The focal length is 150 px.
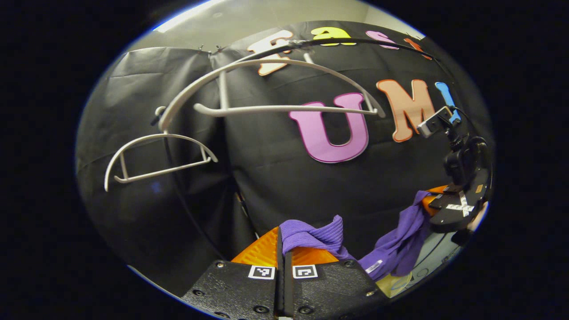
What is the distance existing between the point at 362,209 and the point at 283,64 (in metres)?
0.789

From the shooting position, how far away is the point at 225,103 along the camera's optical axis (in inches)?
4.47

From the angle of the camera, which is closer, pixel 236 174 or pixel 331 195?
pixel 331 195

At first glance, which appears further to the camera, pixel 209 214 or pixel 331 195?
pixel 331 195

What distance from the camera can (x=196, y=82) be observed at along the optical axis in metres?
0.109

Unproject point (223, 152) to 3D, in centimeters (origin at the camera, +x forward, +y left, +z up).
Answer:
(59.4, 27.2, 4.9)

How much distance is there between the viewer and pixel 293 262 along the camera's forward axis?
0.242 feet

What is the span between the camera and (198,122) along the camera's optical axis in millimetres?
482

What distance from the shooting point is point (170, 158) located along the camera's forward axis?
0.854 feet

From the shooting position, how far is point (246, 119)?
22.88 inches

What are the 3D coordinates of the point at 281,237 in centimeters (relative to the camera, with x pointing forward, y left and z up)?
(11.2, 0.3, -7.6)

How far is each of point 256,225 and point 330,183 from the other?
0.417 m

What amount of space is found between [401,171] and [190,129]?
855 mm

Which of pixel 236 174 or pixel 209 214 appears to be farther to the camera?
pixel 236 174

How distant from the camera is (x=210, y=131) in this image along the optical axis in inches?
20.82

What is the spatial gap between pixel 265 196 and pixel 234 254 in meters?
0.331

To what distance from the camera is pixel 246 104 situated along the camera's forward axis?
58.3 cm

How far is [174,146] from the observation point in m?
0.377

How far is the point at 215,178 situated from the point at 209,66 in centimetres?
75.5

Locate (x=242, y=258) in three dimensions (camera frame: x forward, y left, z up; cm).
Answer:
(7.3, 2.9, -7.4)

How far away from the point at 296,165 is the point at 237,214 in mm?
356
